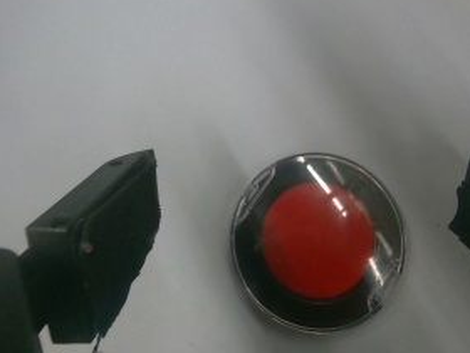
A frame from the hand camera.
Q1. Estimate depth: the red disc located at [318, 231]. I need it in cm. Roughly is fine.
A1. 13 cm

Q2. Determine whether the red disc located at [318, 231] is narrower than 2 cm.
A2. no

